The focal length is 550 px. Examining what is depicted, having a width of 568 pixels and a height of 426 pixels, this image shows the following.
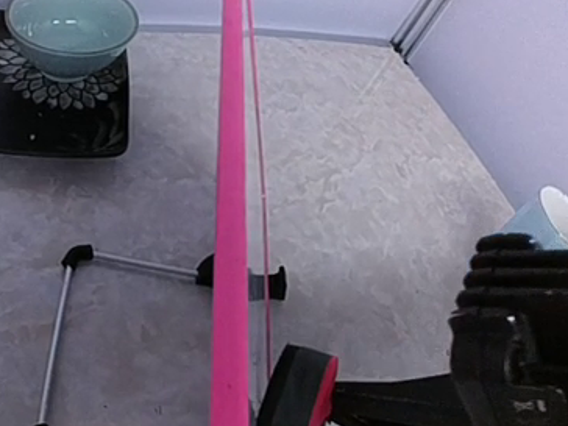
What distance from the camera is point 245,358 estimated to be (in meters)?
0.093

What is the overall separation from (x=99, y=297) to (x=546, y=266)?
0.335m

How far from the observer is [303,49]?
71.1cm

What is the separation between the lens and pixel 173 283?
407mm

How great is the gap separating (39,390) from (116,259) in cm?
11.7

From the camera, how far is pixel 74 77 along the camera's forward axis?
46.0 centimetres

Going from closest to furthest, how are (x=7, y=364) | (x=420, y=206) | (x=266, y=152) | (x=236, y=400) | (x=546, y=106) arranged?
1. (x=236, y=400)
2. (x=7, y=364)
3. (x=266, y=152)
4. (x=420, y=206)
5. (x=546, y=106)

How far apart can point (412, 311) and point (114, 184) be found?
0.291 metres

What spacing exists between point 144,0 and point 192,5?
0.065 m

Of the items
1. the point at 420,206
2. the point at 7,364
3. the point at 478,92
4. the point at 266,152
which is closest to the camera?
the point at 7,364

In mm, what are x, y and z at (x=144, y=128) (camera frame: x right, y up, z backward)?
(-127, 79, -493)

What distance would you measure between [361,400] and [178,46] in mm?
508

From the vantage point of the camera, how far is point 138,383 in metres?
0.347

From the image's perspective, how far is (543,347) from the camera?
93 mm

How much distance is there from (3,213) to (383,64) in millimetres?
586

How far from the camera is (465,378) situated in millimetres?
93

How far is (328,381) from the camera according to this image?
0.173 metres

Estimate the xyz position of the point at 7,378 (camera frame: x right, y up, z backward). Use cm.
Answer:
(-17.4, -10.4, -30.7)

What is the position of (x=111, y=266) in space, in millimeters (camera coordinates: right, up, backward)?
(-127, -39, -393)

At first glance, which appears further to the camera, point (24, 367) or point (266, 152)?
point (266, 152)

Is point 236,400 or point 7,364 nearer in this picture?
point 236,400

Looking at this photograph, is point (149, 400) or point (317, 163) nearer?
point (149, 400)

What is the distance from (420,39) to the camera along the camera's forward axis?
2.889ft
